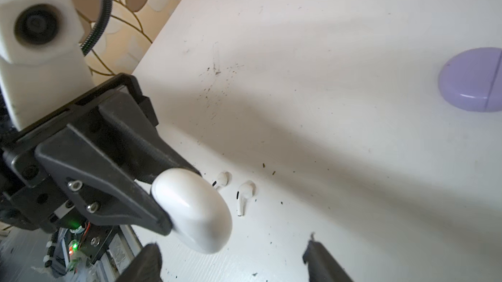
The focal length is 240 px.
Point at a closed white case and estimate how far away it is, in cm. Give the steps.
Pixel: (194, 210)
Endpoints: (172, 222), (219, 193)
Apparent span = sqrt((219 - 172)**2 + (222 - 193)**2) = 55 px
Real span ~ 2.6 cm
Distance from the camera = focal length * real span / apparent span = 240 * 2.6 / 55 = 11.3 cm
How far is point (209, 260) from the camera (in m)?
0.261
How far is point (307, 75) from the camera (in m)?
0.300
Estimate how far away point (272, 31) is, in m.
0.380
